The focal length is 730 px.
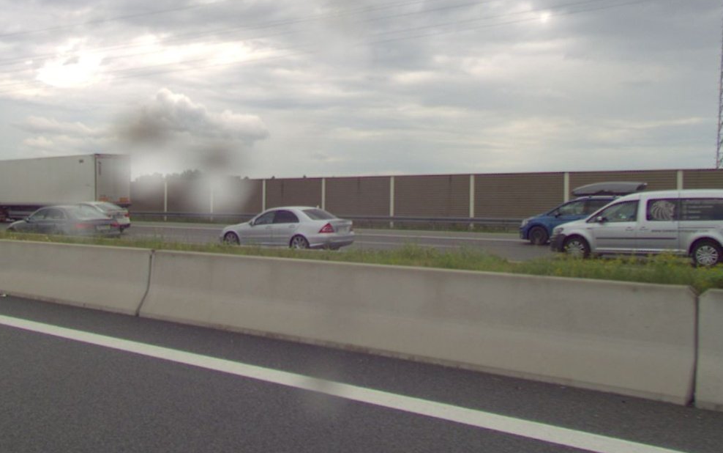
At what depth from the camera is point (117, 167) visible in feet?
129

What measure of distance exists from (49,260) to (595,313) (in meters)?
7.45

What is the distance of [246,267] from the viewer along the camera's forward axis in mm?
7904

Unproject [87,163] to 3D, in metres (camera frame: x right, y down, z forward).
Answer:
(-15.36, -3.42, 39.31)

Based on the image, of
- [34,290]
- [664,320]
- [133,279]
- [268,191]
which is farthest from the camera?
[268,191]

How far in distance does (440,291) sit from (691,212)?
45.8 feet

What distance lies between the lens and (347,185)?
1762 inches

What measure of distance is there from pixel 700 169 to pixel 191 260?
3084 cm

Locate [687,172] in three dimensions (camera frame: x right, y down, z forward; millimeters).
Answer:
(14322, -2398, 34463)

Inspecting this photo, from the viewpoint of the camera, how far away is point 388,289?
6.84 meters

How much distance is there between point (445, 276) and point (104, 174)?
3534 cm

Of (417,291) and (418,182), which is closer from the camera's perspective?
(417,291)

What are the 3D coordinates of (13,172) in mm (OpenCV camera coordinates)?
(-21910, -3257, 43622)

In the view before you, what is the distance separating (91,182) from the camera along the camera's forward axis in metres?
39.1

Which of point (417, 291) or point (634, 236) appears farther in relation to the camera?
point (634, 236)

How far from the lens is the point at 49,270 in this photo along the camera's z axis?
1004cm

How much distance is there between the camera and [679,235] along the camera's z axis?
1869cm

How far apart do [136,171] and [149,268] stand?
3348cm

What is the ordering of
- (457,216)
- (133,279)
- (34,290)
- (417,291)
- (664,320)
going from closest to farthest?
(664,320), (417,291), (133,279), (34,290), (457,216)

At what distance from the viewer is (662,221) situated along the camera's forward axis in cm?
1896

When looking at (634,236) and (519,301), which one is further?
(634,236)

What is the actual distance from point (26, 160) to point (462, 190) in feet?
85.9

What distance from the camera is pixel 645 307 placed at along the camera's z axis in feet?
18.6
